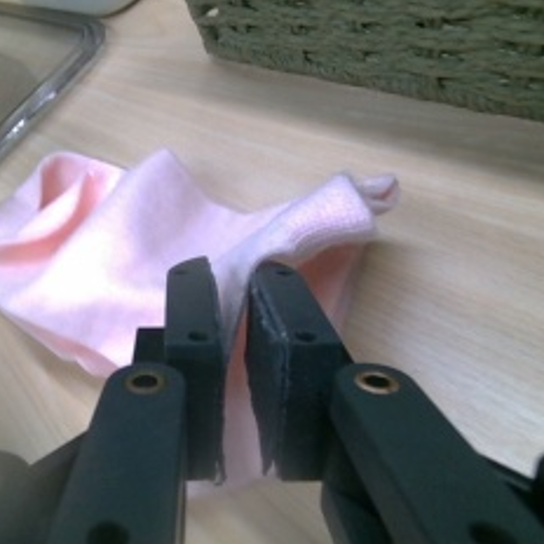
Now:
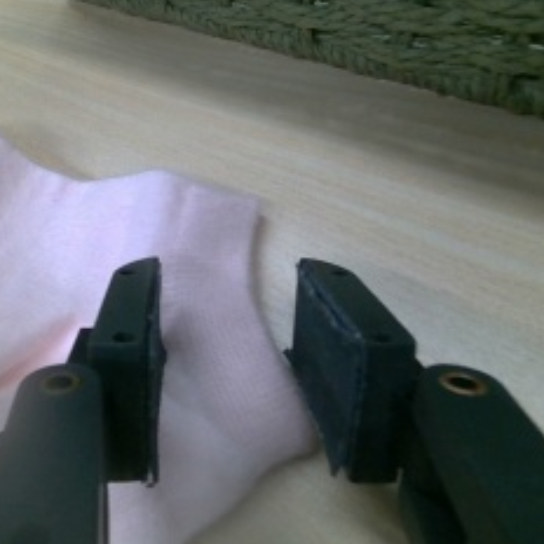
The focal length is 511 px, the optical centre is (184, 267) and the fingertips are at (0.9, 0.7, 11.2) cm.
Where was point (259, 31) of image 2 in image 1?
[388, 80]
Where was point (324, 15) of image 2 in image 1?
[450, 66]
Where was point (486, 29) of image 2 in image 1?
out of view
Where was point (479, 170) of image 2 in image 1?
out of view
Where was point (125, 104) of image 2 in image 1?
[273, 140]
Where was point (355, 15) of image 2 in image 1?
[478, 65]
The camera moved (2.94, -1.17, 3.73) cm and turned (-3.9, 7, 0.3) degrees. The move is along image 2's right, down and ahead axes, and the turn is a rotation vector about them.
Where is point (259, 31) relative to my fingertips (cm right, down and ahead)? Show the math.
Same point in image 1: (388, 80)
Lens distortion: small
Corrected for the turn = (388, 80) rotated by (3.9, -7, -0.3) degrees = (322, 47)
Parallax in x = 322 − 259 = 63 px
Pixels from centre = 322 − 184 = 138 px
Depth = (focal length × move right − pixels from centre × move ahead) ÷ parallax = (511 × 2.94 − 138 × 3.73) ÷ 63 = (1502.34 − 514.74) ÷ 63 = 987.6 ÷ 63 = 15.7 cm
Right of the camera = (x − centre x) × depth ÷ focal length = (259 − 184) × 15.7 ÷ 511 = 2.3 cm
Down from the camera = (y − centre y) × depth ÷ focal length = (31 − 267) × 15.7 ÷ 511 = -7.3 cm
From the fingertips = (right, down, depth) − fingertips = (2.3, -7.3, 15.7) − (0.9, 0.7, 11.2) = (1.4, -8.0, 4.5) cm
Between the fingers? no
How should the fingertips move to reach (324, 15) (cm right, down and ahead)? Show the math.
Same point in image 1: (450, 66)
Lens distortion: small
Corrected for the turn = (450, 66) rotated by (3.9, -7, -0.3) degrees = (380, 36)
Parallax in x = 380 − 324 = 56 px
Pixels from centre = 380 − 184 = 196 px
Depth = (focal length × move right − pixels from centre × move ahead) ÷ parallax = (511 × 2.94 − 196 × 3.73) ÷ 56 = (1502.34 − 731.08) ÷ 56 = 771.26 ÷ 56 = 13.8 cm
Right of the camera = (x − centre x) × depth ÷ focal length = (324 − 184) × 13.8 ÷ 511 = 3.8 cm
Down from the camera = (y − centre y) × depth ÷ focal length = (15 − 267) × 13.8 ÷ 511 = -6.8 cm
From the fingertips = (right, down, depth) − fingertips = (3.8, -6.8, 13.8) − (0.9, 0.7, 11.2) = (2.9, -7.5, 2.6) cm
Between the fingers? no
